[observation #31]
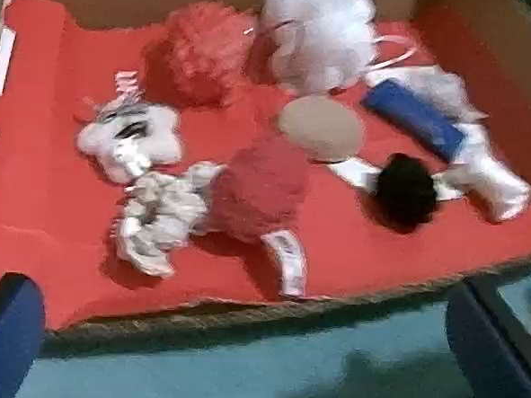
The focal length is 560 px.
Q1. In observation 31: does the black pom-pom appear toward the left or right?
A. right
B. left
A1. A

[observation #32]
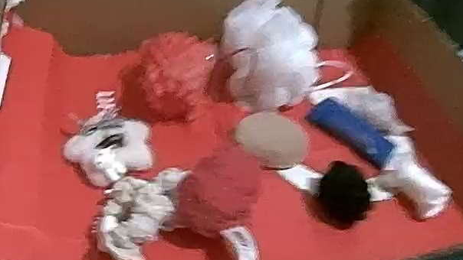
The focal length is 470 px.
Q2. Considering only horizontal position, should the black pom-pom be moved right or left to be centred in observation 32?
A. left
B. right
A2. A

